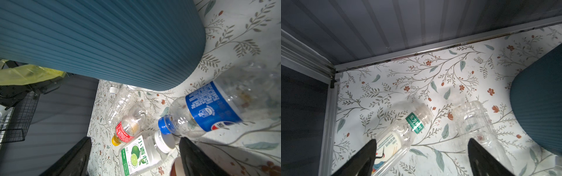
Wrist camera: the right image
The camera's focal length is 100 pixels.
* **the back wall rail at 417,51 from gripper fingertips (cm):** 27.2
